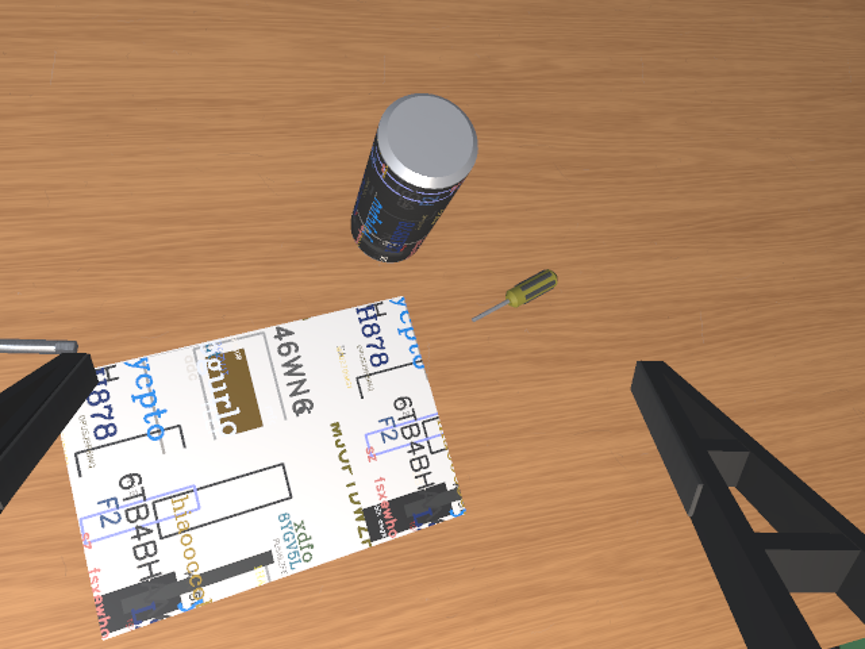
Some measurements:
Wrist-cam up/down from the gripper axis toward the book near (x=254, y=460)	Down.
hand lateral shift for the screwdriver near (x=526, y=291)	Right by 0.08 meters.
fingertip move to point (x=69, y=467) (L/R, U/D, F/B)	Left by 0.19 meters / down by 0.18 meters / forward by 0.16 meters.
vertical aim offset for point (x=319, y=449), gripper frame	Down by 0.20 meters.
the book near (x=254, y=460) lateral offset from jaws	Left by 0.09 meters.
